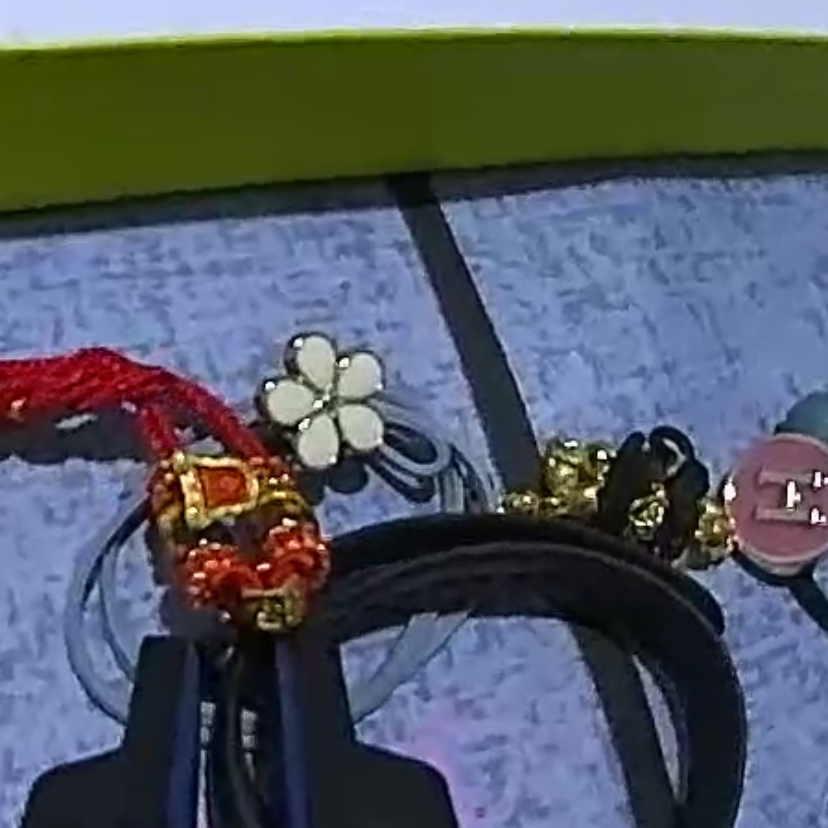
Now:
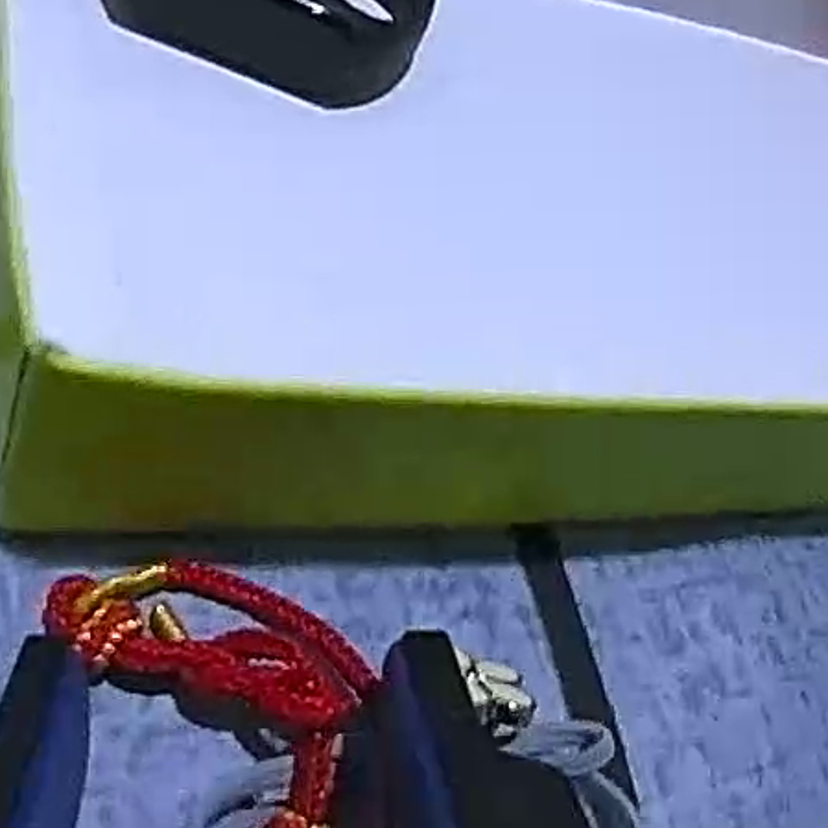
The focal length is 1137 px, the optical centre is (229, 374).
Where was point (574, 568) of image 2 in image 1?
[450, 208]
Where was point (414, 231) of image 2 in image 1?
out of view
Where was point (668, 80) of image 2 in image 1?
out of view
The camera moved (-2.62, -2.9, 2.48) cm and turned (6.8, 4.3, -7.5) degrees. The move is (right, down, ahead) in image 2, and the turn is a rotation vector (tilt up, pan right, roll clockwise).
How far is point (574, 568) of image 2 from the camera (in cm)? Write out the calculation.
Same point in image 1: (450, 208)
Lens distortion: too large to triangulate
Depth ≈ 15.6 cm
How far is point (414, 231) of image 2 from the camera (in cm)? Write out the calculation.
Same point in image 1: out of view, so can't triangulate
Depth ≈ 18.8 cm
